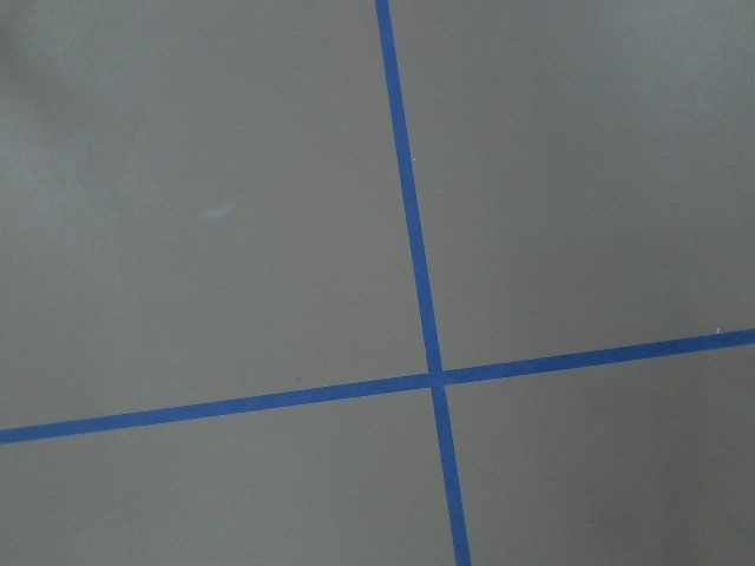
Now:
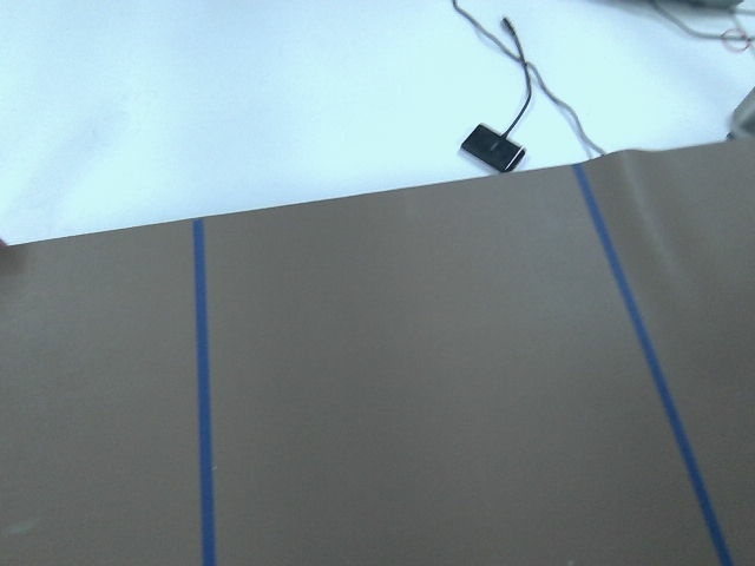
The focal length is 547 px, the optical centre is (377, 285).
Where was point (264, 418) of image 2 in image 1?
[456, 119]
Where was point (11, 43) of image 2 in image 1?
out of view
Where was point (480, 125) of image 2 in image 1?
out of view
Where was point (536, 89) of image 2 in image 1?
out of view
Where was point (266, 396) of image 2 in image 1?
[456, 95]
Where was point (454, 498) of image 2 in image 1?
[677, 213]
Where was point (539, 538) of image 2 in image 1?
out of view
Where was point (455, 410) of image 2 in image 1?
[684, 117]
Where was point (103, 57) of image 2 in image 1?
out of view
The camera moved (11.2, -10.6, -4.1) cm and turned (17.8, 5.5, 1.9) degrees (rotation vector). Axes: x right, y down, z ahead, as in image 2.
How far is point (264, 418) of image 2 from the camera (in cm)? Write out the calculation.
Same point in image 1: (456, 119)
Lens distortion: small
With the camera's turn undone = (456, 119) rotated by (-17.8, -5.5, -1.9) degrees = (398, 293)
Parallax in x = 398 - 264 = 134 px
Pixels from centre = 398 - 377 = 21 px
Depth = (focal length * move right - pixels from centre * move ahead) / parallax = (547 * 11.2 - 21 * (-4.1)) / 134 = (6126.4 - (-86.1)) / 134 = 6212.5 / 134 = 46.4 cm
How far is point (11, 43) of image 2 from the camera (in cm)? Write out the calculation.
Same point in image 1: out of view, so can't triangulate
Depth by eye ≈ 75.4 cm
